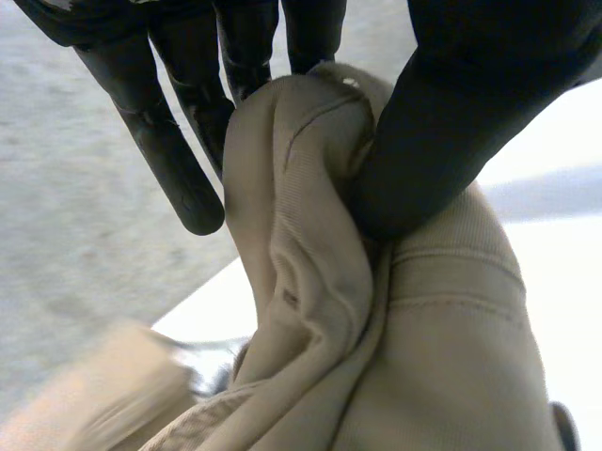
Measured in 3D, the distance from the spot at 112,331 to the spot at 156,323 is 7 cm.
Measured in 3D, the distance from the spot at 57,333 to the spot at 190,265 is 22 cm.
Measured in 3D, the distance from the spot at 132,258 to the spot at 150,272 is 4 cm.
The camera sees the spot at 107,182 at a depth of 61 cm.
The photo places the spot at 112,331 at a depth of 58 cm.
